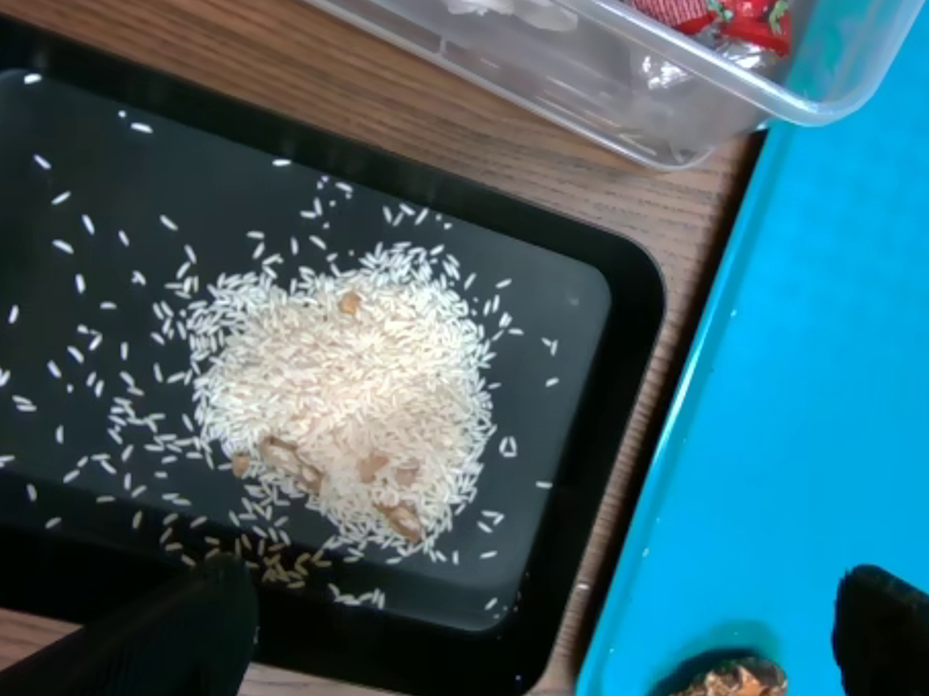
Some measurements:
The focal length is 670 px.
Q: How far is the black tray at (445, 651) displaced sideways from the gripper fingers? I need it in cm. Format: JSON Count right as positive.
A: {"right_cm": -4.2}
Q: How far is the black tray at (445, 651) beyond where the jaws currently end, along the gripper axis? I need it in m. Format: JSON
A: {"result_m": 0.122}
